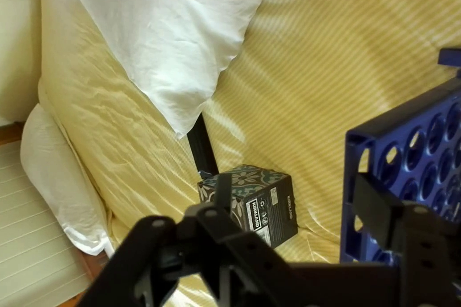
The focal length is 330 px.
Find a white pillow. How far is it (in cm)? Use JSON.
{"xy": [50, 163], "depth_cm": 136.3}
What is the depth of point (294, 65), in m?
0.450
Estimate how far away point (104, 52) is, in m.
0.906
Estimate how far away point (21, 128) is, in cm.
160.8
